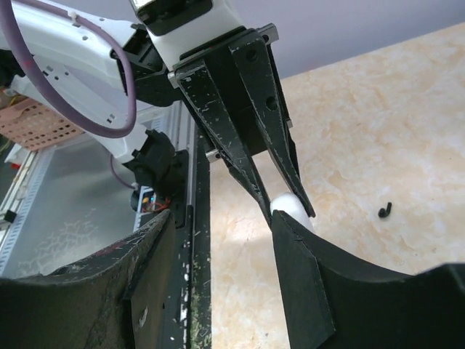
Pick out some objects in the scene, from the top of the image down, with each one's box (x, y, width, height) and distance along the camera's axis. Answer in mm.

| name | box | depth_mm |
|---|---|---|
| pink plastic basket | [0, 99, 83, 52] | 808 |
| small black plastic part | [378, 202, 14, 16] | 440 |

